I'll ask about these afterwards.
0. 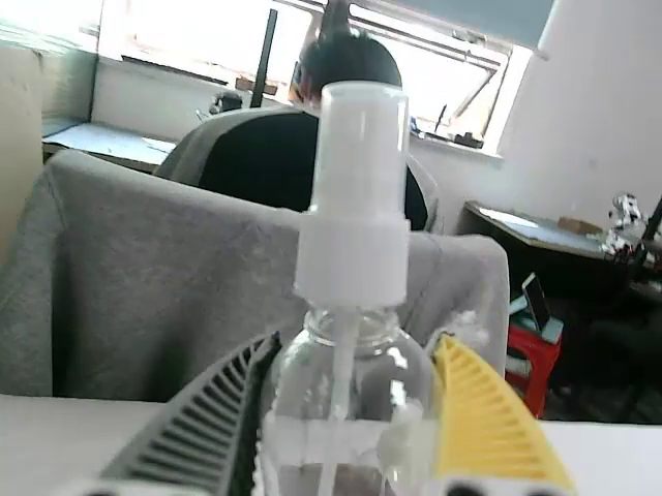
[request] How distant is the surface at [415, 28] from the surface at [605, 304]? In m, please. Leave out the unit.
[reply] 1.49
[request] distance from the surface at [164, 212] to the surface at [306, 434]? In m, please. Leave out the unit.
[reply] 0.36
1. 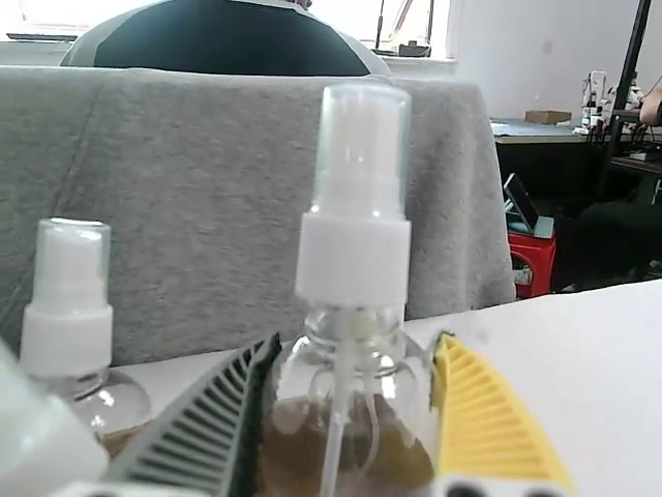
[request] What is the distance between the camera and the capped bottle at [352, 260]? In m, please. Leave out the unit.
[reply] 0.09
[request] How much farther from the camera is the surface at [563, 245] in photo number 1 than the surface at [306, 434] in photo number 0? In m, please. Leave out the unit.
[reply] 1.43
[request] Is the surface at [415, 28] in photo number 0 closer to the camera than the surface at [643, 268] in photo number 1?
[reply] No
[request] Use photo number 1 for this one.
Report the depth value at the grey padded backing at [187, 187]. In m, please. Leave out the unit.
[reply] 0.31
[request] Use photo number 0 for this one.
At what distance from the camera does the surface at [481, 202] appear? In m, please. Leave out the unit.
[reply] 2.41
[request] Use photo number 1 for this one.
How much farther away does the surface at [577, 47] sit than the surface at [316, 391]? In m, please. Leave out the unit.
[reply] 2.21
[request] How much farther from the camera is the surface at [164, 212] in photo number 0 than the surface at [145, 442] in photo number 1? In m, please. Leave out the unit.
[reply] 0.34
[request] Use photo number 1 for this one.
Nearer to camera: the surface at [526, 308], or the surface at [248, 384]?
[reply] surface at [248, 384]
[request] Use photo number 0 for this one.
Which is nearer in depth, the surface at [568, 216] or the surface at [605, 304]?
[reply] surface at [605, 304]
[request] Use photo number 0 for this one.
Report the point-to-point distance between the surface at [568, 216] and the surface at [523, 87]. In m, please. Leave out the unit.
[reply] 0.72
